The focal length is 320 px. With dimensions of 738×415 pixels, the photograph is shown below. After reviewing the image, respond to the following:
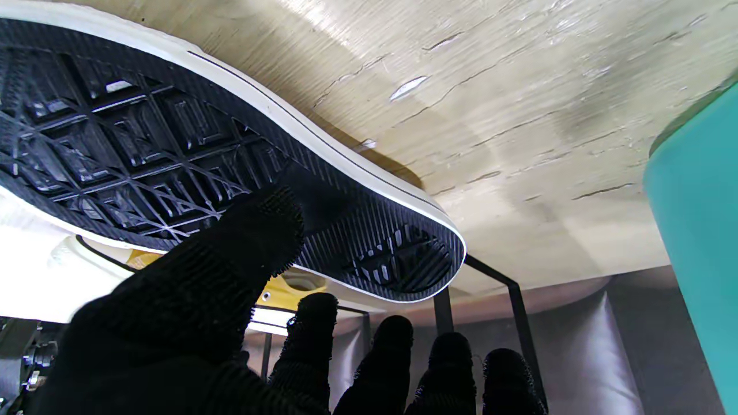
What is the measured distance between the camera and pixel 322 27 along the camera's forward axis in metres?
0.117

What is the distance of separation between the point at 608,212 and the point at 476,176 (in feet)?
0.401

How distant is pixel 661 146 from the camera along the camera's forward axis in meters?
0.170

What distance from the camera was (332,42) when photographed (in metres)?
0.122

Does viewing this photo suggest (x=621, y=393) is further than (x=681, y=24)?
Yes

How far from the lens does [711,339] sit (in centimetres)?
14.3

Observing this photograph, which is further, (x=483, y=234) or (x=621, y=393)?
(x=621, y=393)

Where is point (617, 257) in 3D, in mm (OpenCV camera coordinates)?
(262, 38, 319)

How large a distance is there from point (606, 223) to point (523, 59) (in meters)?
0.197

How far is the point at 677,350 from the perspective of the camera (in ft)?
1.073

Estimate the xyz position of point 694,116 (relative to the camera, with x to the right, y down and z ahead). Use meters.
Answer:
(0.163, -0.051, 0.151)

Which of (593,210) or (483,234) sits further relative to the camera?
(483,234)

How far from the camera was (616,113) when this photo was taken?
151mm

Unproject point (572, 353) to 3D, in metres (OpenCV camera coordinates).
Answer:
(0.259, 0.162, 0.382)

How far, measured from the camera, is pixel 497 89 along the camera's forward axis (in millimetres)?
141

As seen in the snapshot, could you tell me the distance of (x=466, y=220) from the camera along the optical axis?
0.260 metres

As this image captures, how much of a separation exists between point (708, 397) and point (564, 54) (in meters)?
0.395

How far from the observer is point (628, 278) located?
0.372 metres

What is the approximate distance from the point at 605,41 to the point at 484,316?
421 millimetres

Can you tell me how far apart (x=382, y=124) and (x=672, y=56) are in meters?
0.120

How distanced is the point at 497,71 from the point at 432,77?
1.06 inches

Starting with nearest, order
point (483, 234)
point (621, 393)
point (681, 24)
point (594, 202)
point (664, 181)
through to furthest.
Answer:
point (681, 24) → point (664, 181) → point (594, 202) → point (483, 234) → point (621, 393)

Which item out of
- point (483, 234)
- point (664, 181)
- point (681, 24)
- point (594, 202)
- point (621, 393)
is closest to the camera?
point (681, 24)
